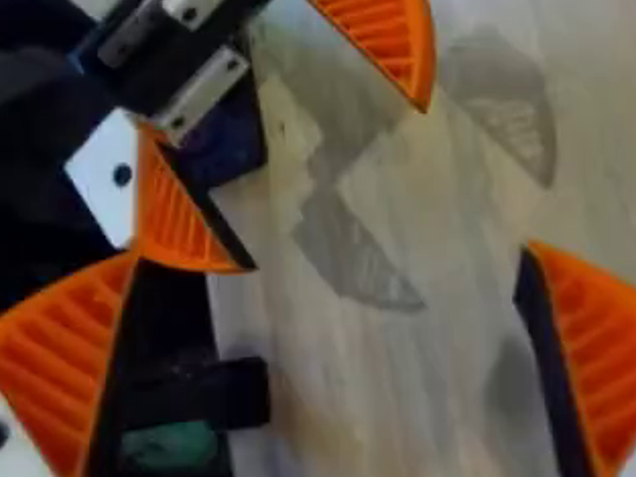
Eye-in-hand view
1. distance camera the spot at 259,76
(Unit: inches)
21.1 inches
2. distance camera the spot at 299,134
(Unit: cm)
51.1 centimetres
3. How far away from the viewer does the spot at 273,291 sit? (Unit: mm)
509 millimetres
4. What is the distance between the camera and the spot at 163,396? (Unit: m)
0.469 metres
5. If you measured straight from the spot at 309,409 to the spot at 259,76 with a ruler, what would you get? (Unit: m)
0.237 metres
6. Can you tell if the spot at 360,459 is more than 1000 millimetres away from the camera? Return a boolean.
False
